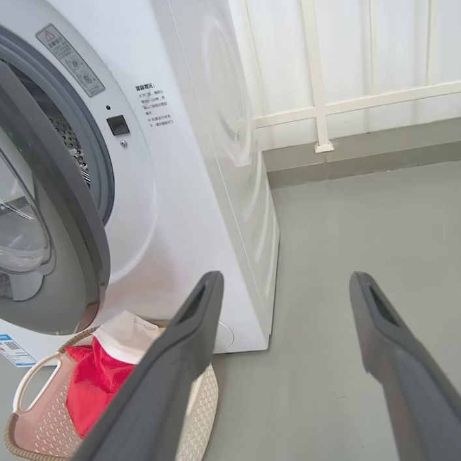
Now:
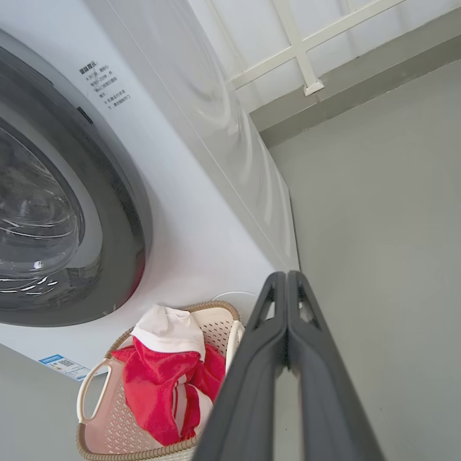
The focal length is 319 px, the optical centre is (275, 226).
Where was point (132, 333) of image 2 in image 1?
[93, 333]
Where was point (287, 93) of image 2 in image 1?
[298, 144]
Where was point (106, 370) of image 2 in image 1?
[55, 363]
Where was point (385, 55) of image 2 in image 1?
[394, 138]
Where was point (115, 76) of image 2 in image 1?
[166, 101]
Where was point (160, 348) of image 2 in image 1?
[119, 356]
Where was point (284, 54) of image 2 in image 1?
[306, 112]
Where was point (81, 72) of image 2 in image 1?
[137, 89]
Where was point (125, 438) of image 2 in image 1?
[54, 440]
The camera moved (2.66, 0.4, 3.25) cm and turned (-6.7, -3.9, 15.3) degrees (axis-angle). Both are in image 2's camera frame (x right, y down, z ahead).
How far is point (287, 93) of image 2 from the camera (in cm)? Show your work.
In image 1: (298, 144)
Lens distortion: small
With the camera's turn undone = (298, 144) rotated by (6.7, 3.9, -15.3) degrees = (292, 96)
Shift in x = 292 - 287 = 5 px, too small to triangulate
Depth by eye ≈ 128.6 cm
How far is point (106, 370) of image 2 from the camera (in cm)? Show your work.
In image 1: (55, 363)
Lens distortion: too large to triangulate
Depth by eye ≈ 71.3 cm
